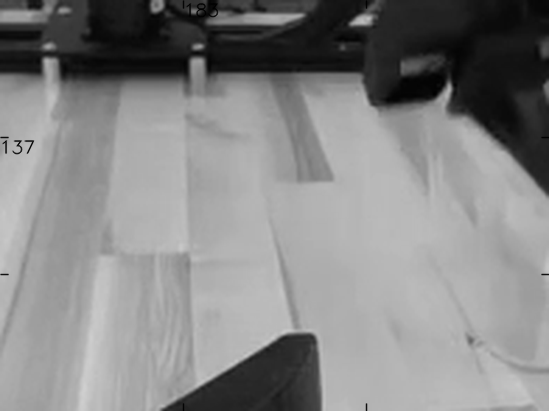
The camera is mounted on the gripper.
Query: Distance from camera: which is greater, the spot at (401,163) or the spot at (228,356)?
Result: spot at (401,163)
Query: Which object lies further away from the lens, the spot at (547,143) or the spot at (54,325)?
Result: spot at (54,325)
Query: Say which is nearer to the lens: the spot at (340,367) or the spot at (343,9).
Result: spot at (340,367)
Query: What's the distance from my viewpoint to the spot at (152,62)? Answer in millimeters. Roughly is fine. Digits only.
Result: 738
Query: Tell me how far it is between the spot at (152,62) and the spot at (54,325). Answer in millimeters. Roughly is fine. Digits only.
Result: 352
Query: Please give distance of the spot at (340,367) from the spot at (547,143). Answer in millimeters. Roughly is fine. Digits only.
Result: 131
